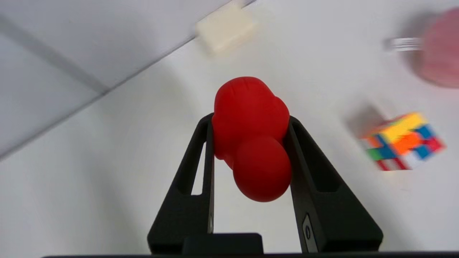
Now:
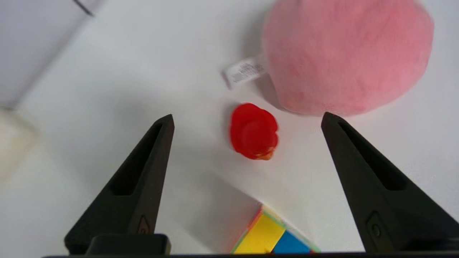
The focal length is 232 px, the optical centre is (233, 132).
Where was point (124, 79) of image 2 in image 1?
[316, 19]
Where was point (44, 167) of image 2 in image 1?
[250, 53]
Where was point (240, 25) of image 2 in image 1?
[403, 15]
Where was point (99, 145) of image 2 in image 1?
[291, 53]
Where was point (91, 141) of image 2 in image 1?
[285, 49]
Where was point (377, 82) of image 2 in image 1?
out of view
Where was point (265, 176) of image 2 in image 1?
[393, 107]
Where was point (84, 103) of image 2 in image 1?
[285, 24]
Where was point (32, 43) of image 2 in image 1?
out of view
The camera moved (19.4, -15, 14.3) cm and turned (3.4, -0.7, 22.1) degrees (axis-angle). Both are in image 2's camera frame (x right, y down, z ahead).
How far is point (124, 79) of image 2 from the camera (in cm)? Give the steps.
Same point in image 1: (316, 19)
Lens distortion: small
With the camera's turn undone = (316, 19) rotated by (-3.4, 0.7, -22.1) degrees = (272, 12)
Shift in x = 272 - 124 = 148 px
Pixels from centre = 272 - 233 = 39 px
Depth = (focal length · move right - pixels from centre · move ahead) / shift = (232 · 19.4 - 39 · 14.3) / 148 = (4500.8 - 557.7) / 148 = 3943.1 / 148 = 26.6 cm
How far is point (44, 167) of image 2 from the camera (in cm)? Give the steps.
Same point in image 1: (250, 53)
Lens distortion: small
With the camera's turn undone = (250, 53) rotated by (-3.4, 0.7, -22.1) degrees = (225, 67)
Shift in x = 225 - 44 = 181 px
Pixels from centre = 225 - 233 = -8 px
Depth = (focal length · move right - pixels from centre · move ahead) / shift = (232 · 19.4 - (-8) · 14.3) / 181 = (4500.8 - (-114.4)) / 181 = 4615.2 / 181 = 25.5 cm
